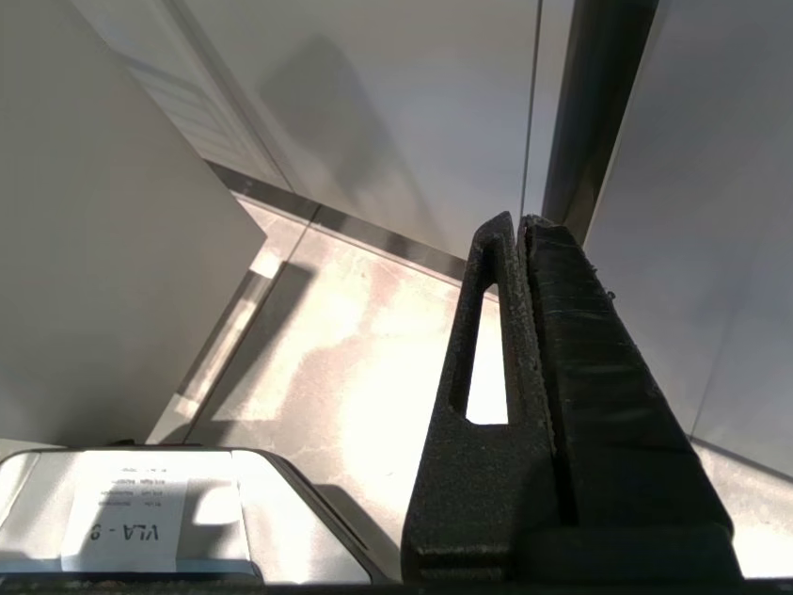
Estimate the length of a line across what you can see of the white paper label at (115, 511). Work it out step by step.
Physical span ≈ 10.1 cm
Edge pixels: (71, 509), (181, 516)
Apparent span = √((181 − 71)² + (516 − 509)²) = 110 px
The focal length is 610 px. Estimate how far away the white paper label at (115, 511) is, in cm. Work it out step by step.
Depth = focal length × physical span ÷ apparent span = 610 × 10.1 ÷ 110 = 56.0 cm
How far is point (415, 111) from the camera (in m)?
0.494
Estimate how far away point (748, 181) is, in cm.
25.6
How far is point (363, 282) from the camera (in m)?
0.879
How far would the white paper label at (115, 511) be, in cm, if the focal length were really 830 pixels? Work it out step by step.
Depth = focal length × physical span ÷ apparent span = 830 × 10.1 ÷ 110 = 76.2 cm
